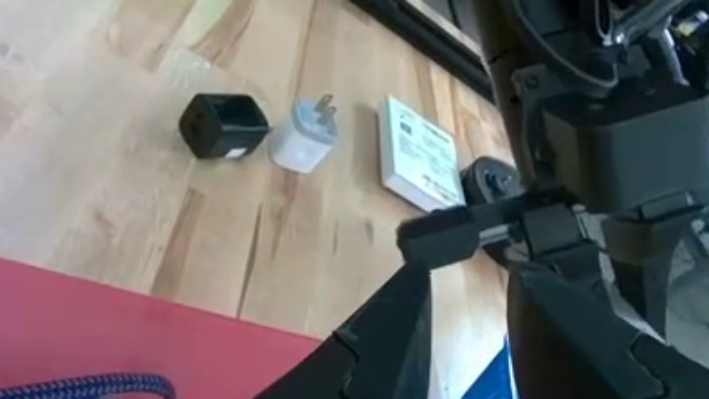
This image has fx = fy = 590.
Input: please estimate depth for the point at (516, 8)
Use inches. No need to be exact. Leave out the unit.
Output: 9
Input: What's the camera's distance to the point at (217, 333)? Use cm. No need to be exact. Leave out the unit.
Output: 23
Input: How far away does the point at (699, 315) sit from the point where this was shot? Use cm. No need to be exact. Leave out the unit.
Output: 288
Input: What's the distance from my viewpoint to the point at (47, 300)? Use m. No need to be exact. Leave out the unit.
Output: 0.20
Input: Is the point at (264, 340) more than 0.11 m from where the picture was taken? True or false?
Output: True.
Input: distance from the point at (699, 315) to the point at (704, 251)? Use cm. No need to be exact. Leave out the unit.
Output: 37
